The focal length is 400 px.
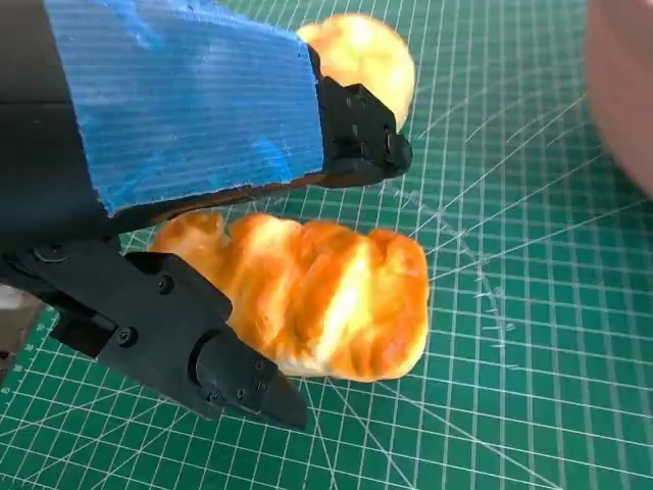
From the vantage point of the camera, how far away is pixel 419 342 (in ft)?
0.45

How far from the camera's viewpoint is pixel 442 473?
0.14 meters

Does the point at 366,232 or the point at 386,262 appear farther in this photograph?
the point at 366,232

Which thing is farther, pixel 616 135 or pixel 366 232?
pixel 366 232

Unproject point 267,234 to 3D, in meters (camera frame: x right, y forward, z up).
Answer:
(-0.022, 0.151, 0.005)

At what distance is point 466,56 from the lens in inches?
9.69

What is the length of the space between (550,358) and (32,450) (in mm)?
215

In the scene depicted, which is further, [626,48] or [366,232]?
[366,232]

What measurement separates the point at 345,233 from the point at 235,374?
71 mm

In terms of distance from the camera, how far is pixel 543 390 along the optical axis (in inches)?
5.97

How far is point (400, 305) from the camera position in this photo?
13.9cm

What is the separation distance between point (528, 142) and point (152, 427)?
0.23m

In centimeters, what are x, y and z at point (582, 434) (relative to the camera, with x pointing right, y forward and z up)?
(9.3, 14.3, -6.7)

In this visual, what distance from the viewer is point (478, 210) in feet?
0.63

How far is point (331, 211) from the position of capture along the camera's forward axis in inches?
7.98

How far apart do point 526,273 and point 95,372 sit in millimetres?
197

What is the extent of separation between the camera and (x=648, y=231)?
177mm

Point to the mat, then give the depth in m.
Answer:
(532,389), 0.152 m
